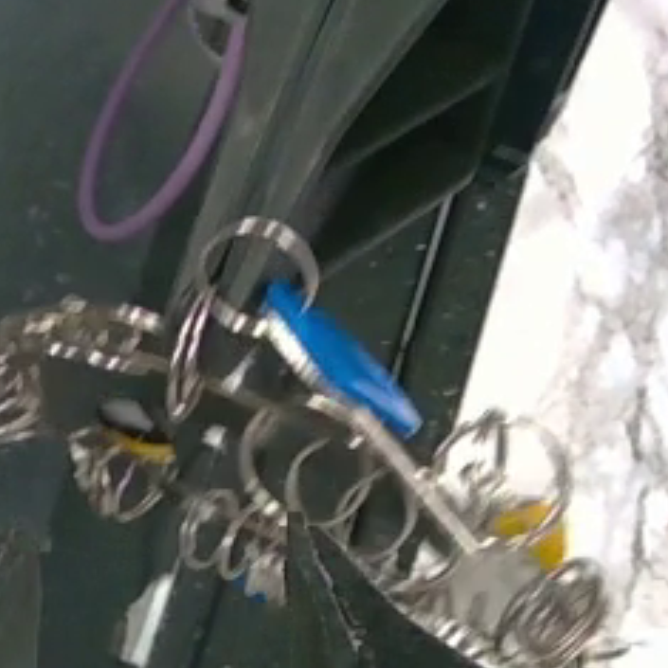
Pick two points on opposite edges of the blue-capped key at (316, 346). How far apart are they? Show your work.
Physical size ≈ 3.4 cm
Edge pixels: (266, 296), (406, 436)
Apparent size = √((406 - 266)² + (436 - 296)²) = 198 px
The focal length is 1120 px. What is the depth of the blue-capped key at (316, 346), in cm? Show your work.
Distance = focal length · physical size / apparent size = 1120 · 3.4 / 198 = 19.2 cm
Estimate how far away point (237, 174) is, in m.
0.176
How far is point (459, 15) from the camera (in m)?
0.194
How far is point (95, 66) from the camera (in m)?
0.565
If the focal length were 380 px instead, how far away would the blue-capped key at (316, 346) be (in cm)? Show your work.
Distance = focal length · physical size / apparent size = 380 · 3.4 / 198 = 6.5 cm
